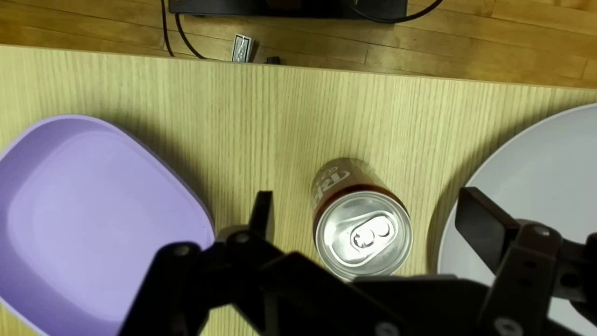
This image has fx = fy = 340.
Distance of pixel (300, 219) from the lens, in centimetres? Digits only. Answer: 30
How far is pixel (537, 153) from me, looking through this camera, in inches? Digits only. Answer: 11
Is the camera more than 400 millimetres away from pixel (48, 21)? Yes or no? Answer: Yes.
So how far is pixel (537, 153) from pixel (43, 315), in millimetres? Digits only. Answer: 445
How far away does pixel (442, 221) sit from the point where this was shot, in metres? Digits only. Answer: 0.30
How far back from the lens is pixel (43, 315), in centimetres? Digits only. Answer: 30
